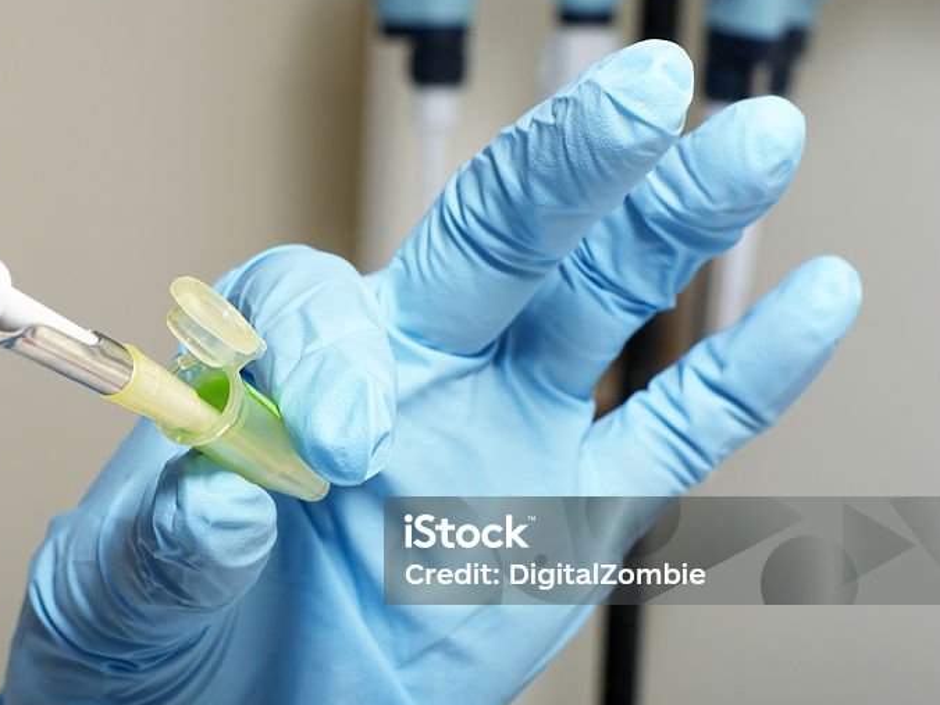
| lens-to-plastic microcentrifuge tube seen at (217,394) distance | 30.6 cm |
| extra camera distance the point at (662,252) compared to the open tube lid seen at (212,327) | 6.6 cm |
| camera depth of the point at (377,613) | 37.1 cm |
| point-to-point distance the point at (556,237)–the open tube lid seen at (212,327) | 7.1 cm |
